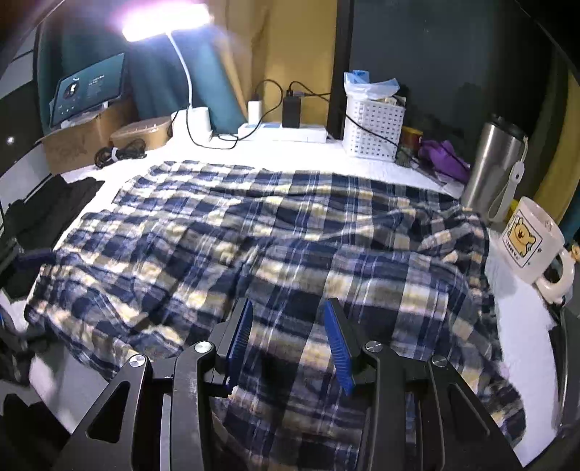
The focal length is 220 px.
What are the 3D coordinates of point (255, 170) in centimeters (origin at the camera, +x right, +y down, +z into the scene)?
(-4.6, -10.9, 30.1)

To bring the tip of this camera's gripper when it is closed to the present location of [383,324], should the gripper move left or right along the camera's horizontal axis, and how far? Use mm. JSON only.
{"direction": "right", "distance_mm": 53}

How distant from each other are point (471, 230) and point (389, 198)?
104 mm

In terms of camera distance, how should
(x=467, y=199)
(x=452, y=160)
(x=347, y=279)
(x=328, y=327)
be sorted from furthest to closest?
(x=452, y=160)
(x=467, y=199)
(x=347, y=279)
(x=328, y=327)

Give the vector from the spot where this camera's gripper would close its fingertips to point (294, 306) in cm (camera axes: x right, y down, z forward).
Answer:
(0.3, -0.1, 0.4)

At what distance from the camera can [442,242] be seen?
17.3 centimetres

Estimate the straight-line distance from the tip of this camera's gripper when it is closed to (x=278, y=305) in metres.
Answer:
0.009

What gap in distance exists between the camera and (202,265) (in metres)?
0.161

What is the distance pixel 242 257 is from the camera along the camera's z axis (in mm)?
166

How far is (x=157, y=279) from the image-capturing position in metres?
0.144

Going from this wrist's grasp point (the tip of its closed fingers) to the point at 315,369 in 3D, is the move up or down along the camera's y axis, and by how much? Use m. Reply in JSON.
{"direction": "down", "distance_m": 0.030}

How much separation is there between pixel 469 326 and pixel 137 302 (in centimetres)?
23.0

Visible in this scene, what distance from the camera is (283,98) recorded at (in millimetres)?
392

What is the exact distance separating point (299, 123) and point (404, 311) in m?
0.435

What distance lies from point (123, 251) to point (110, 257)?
1.7 centimetres

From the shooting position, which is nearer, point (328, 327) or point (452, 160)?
point (328, 327)

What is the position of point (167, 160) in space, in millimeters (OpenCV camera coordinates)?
(-234, -169, 365)

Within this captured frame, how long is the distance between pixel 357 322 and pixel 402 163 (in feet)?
1.203

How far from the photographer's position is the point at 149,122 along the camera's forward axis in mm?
411

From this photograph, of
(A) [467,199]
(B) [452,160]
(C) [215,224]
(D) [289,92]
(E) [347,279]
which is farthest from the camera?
(D) [289,92]

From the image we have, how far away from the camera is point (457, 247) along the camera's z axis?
6.50 inches

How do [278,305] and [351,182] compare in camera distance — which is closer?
[278,305]

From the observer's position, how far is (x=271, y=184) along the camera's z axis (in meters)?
0.268

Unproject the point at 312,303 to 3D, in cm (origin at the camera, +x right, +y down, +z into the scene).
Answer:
(1.5, 3.3, 13.1)

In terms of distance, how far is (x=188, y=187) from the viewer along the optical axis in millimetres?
266

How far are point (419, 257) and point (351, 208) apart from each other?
0.110 meters

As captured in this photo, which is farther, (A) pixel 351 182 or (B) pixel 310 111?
(B) pixel 310 111
